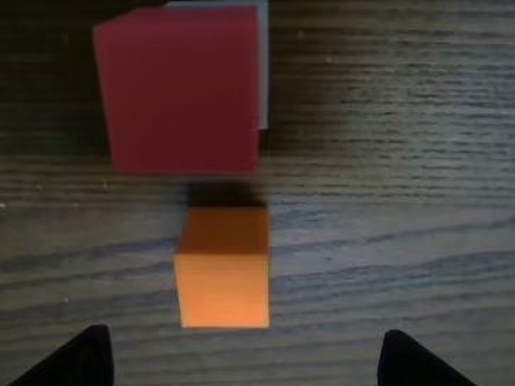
Q: The big red cube at 182,90 left of the hand? True or false?
A: true
Q: What is the depth of the big red cube at 182,90 relative to the small orange cube at 223,267, as seen from the camera: closer or farther?
A: closer
Q: Which vertical direction in the frame gets the small orange cube at 223,267 over to the big red cube at 182,90?
A: up
